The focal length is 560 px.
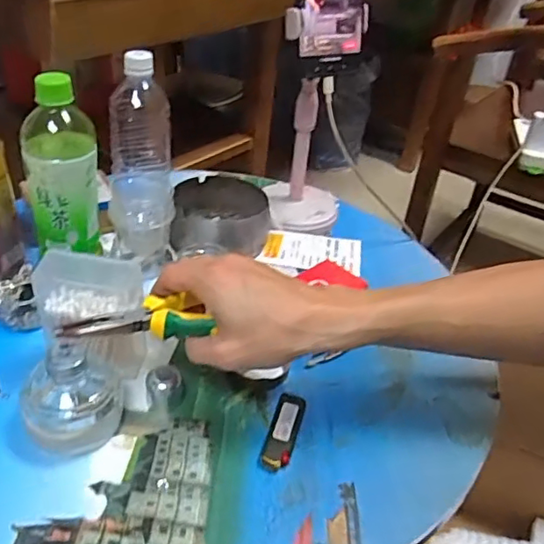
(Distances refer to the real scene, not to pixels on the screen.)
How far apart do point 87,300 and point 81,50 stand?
385 millimetres

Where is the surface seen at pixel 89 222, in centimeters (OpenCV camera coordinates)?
(-17.9, -4.8, 53.0)

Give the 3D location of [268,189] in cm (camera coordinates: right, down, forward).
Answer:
(-0.5, -11.0, 73.6)

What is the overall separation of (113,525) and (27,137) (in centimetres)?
33.7

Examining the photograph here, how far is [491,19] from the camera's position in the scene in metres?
2.145

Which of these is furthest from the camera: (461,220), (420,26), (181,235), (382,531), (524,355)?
(420,26)

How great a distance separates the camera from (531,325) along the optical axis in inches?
16.72

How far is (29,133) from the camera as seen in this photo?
488 millimetres

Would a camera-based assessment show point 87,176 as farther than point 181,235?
No

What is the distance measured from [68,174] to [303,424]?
295 mm

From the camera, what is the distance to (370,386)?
49.7cm

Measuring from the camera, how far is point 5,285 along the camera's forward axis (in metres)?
0.510

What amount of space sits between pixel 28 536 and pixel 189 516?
105mm

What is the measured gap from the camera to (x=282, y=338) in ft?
1.299

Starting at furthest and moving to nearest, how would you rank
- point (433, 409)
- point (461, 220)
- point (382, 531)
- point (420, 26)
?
point (420, 26) → point (461, 220) → point (433, 409) → point (382, 531)

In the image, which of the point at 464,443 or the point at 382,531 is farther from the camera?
the point at 464,443

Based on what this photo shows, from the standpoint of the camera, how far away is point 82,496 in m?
0.388

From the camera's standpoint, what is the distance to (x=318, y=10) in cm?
54.9

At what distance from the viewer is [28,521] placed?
368 millimetres

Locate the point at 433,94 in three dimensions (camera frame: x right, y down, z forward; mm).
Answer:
(569, -635, 2020)

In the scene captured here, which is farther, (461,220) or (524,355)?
(461,220)

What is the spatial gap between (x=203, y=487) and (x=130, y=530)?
58 millimetres

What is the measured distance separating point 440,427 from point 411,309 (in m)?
0.119
